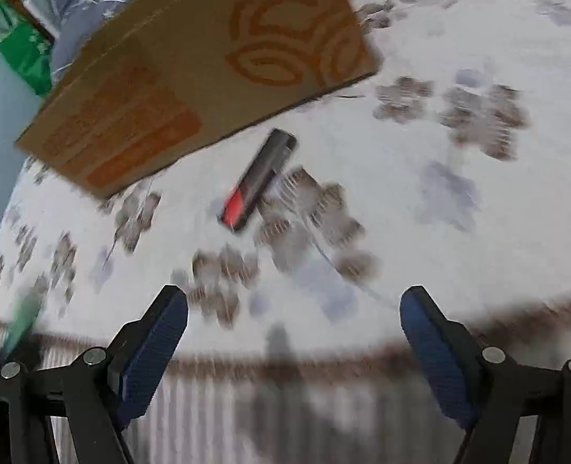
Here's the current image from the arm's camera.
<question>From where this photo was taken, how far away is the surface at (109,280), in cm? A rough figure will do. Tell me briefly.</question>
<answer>Along the camera's viewing axis, the surface at (109,280) is 27cm out.</answer>
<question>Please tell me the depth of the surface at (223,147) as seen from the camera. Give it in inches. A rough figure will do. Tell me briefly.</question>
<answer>The camera sees the surface at (223,147) at a depth of 10in.</answer>
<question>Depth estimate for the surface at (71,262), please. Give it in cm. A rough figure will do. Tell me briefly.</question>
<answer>The distance between the lens and the surface at (71,262) is 31cm.</answer>
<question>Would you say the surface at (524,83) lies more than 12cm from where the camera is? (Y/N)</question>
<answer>Y</answer>
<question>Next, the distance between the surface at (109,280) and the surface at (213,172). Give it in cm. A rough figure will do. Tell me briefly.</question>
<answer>The direct distance between the surface at (109,280) and the surface at (213,172) works out to 14cm.</answer>
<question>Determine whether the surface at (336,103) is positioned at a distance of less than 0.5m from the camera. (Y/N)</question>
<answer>Y</answer>
